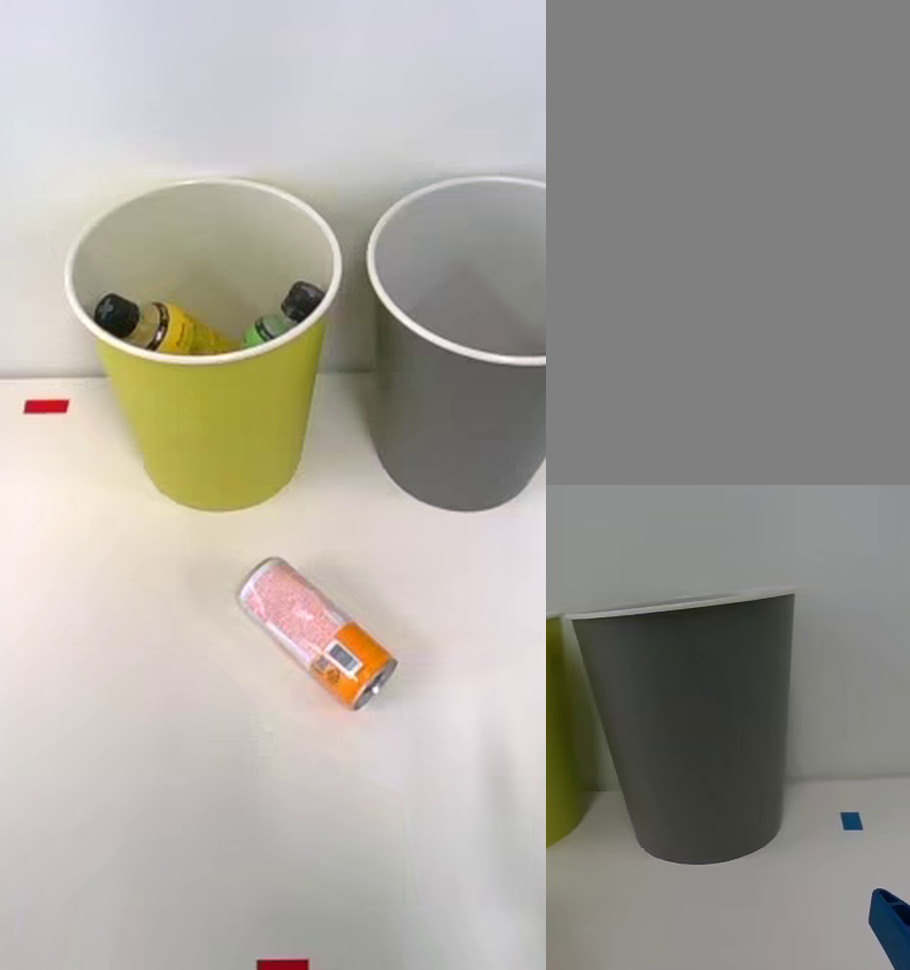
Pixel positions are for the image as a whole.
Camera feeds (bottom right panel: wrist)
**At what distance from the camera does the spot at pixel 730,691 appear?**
36.7 cm

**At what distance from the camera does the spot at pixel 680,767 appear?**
38.5 cm

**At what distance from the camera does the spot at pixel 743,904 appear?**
36.3 cm

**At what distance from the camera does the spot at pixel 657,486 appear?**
48.2 cm

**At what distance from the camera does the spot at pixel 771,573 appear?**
50.3 cm

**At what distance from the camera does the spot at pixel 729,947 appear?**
31.7 cm

